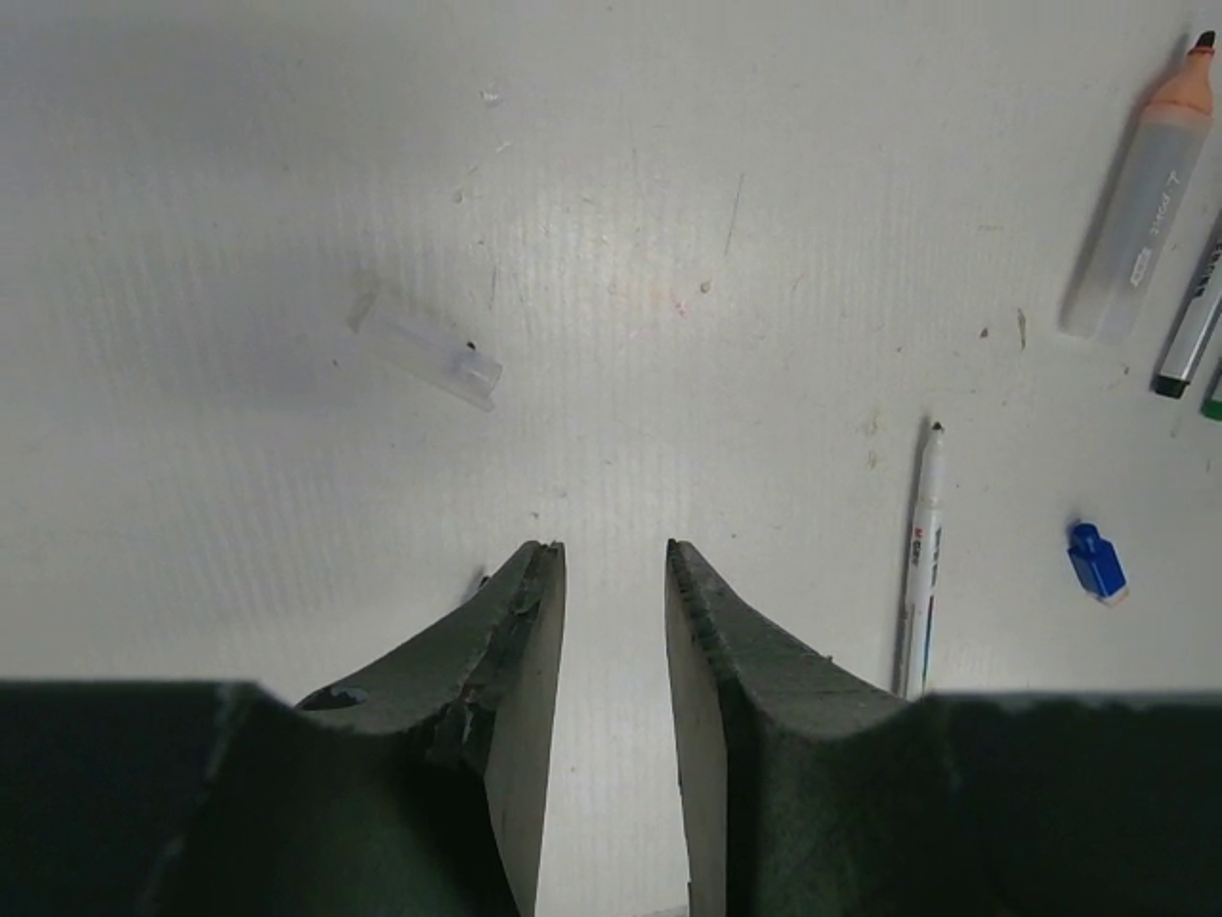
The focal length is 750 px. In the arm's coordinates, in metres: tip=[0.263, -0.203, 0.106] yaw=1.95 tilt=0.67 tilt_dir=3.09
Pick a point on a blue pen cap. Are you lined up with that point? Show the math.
Blue pen cap: at (1096, 564)
Where the gripper would land if lowered straight down: (524, 447)
Offset right in the picture ≈ 0.233 m
Offset up in the picture ≈ -0.064 m
Picture right, in the arm's axes = (cos(yaw), sin(yaw)) = (cos(1.95), sin(1.95)) = (-0.370, 0.929)
Picture up, in the arm's axes = (-sin(yaw), cos(yaw)) = (-0.929, -0.370)
Move = offset right · picture right + offset up · picture up = 0.233 · (-0.370, 0.929) + (-0.064) · (-0.929, -0.370) = (-0.027, 0.240) m
Target = tip + move = (0.263, -0.203) + (-0.027, 0.240) = (0.236, 0.037) m
Length of the move = √((-0.027)² + 0.240²) = 0.242 m
Lined up (within 0.02 m)? 0.242 ≥ 0.02, so no
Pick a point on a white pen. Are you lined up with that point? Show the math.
White pen: at (927, 514)
Where the gripper would land if lowered straight down: (524, 447)
Offset right in the picture ≈ 0.149 m
Offset up in the picture ≈ -0.036 m
Picture right, in the arm's axes = (cos(yaw), sin(yaw)) = (cos(1.95), sin(1.95)) = (-0.370, 0.929)
Picture up, in the arm's axes = (-sin(yaw), cos(yaw)) = (-0.929, -0.370)
Move = offset right · picture right + offset up · picture up = 0.149 · (-0.370, 0.929) + (-0.036) · (-0.929, -0.370) = (-0.022, 0.152) m
Target = tip + move = (0.263, -0.203) + (-0.022, 0.152) = (0.241, -0.051) m
Length of the move = √((-0.022)² + 0.152²) = 0.154 m
Lined up (within 0.02 m)? 0.154 ≥ 0.02, so no
